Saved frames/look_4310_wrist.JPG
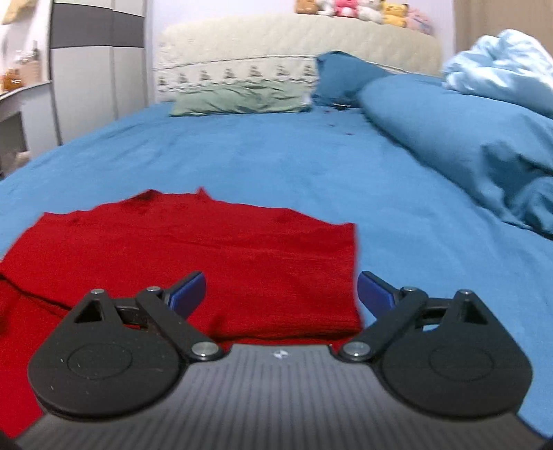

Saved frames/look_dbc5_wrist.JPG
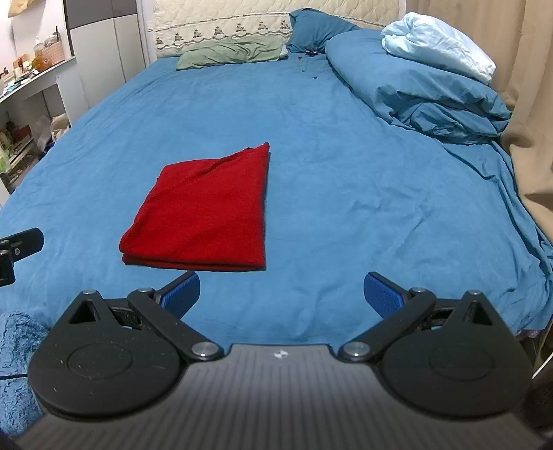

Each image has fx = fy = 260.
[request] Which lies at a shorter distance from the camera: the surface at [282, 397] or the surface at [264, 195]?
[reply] surface at [282, 397]
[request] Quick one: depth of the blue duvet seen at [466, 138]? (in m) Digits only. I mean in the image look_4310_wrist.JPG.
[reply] 0.333
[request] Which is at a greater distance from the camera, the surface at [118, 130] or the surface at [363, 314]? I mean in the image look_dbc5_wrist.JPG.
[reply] surface at [118, 130]
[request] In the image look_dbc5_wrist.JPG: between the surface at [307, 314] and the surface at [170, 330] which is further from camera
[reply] surface at [307, 314]
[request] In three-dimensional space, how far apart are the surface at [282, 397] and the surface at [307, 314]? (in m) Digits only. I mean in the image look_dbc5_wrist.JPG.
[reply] 0.282
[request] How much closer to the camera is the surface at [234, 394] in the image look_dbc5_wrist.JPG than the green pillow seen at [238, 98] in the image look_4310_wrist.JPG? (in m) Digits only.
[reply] 0.976
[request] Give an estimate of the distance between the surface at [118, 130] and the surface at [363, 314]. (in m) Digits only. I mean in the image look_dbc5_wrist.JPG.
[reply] 0.930
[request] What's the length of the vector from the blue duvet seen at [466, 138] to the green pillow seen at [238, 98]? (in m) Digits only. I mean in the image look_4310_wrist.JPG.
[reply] 0.927
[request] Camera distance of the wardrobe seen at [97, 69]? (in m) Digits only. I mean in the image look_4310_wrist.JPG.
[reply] 0.982
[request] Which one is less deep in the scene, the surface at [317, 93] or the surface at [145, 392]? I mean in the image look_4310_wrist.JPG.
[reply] surface at [145, 392]
